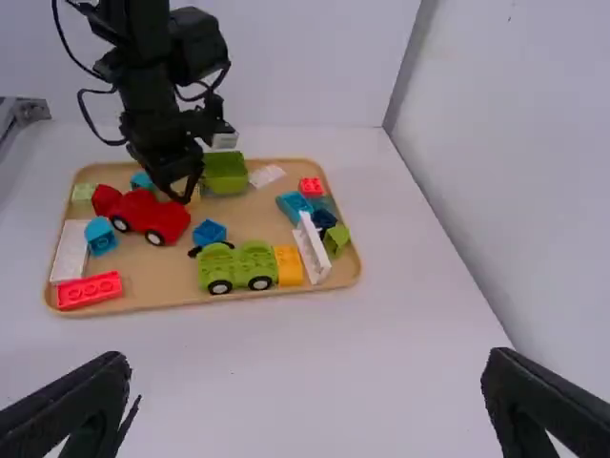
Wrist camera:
The orange block at pixel (287, 253) is offset from the green car at pixel (249, 266), in the camera's directions, by 4.5cm right, 1.5cm up and 3.2cm forward.
The photo shows the red car at pixel (136, 212), relative to the orange block at pixel (287, 253), on the left.
With the camera unmoved, the horizontal direction the tan tray at pixel (159, 276) must move in to be centred is right.
